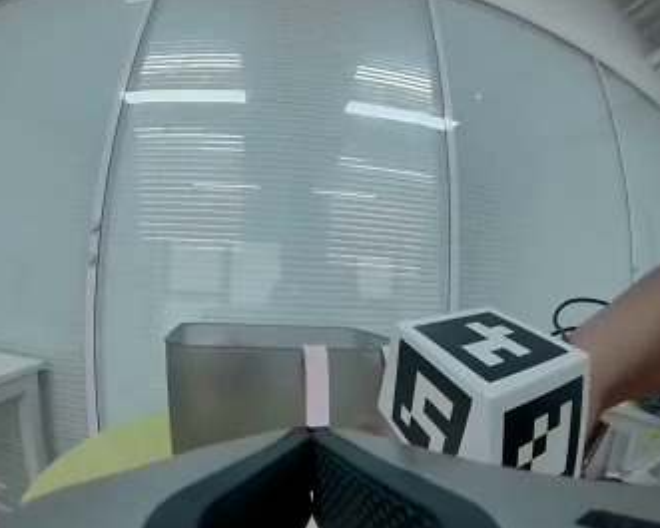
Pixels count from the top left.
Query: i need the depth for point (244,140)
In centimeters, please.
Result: Looks like 86 centimeters.
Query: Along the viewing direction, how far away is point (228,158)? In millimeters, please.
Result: 848 millimeters or so.
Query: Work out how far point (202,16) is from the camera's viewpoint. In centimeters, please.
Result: It's 87 centimeters away.
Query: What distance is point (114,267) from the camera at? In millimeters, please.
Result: Depth: 765 millimeters.
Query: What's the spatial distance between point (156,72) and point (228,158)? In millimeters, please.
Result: It's about 427 millimeters.
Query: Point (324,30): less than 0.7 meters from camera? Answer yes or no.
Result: no
